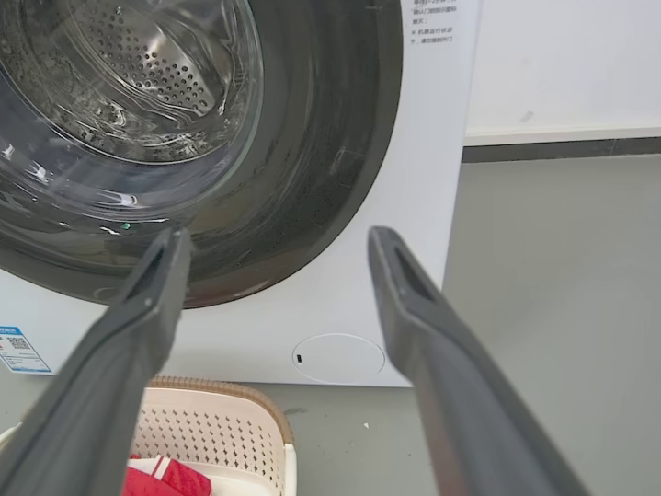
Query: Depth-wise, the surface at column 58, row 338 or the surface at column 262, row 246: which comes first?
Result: surface at column 262, row 246
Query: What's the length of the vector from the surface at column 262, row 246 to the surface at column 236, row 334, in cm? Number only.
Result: 19.4
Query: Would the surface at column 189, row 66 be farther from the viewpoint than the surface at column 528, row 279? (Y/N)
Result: N
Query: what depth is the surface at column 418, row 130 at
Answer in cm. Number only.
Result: 37.9
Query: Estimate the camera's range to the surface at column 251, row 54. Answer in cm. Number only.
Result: 33.8
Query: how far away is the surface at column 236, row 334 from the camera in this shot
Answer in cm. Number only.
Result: 56.8
